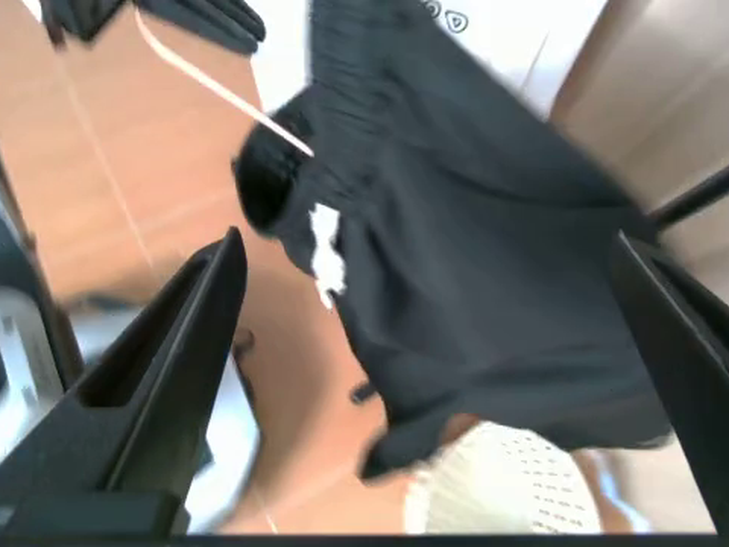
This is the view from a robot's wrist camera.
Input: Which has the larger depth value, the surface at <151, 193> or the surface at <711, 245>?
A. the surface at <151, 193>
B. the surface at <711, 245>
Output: A
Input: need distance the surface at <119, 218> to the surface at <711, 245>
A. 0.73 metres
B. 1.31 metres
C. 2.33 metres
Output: B
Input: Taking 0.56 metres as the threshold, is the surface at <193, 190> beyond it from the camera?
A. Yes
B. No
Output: A
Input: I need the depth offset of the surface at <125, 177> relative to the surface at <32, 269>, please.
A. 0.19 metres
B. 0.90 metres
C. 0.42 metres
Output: B
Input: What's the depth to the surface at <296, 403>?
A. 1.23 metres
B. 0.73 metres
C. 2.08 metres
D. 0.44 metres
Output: A
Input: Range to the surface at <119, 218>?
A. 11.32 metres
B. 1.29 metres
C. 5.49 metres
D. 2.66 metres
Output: B
